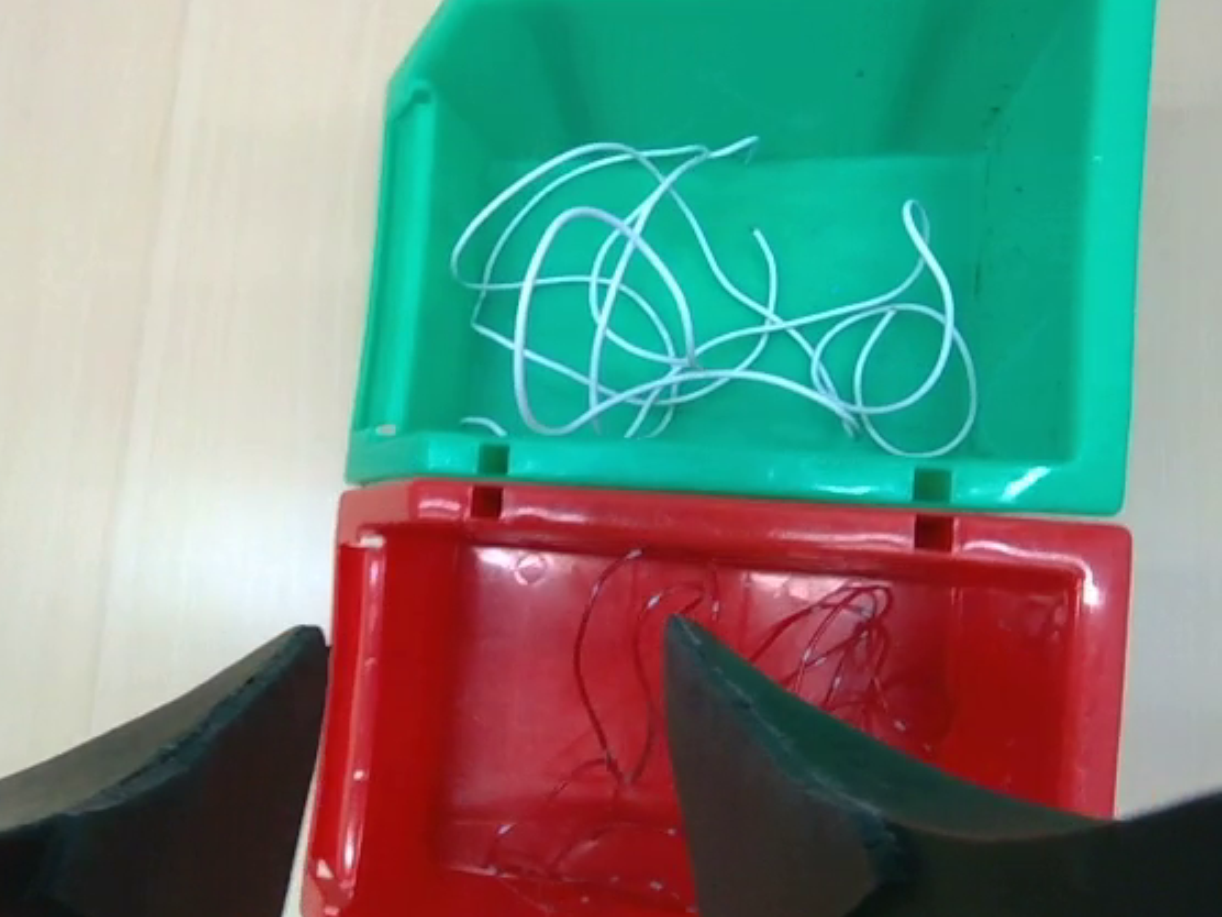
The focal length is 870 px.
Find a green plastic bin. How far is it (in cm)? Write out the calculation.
Position in the image: (994, 108)
Endpoints: (378, 224), (1136, 257)
Size in the image = sqrt((1136 - 378)**2 + (257 - 224)**2) = 759 px
Physical size ~ 17.8 cm
Depth = focal length * physical size / size in the image = 870 * 17.8 / 759 = 20.4 cm
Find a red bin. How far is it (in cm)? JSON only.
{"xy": [502, 889], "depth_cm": 24.4}
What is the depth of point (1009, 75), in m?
0.208
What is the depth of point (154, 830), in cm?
8.0
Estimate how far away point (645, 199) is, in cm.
26.0
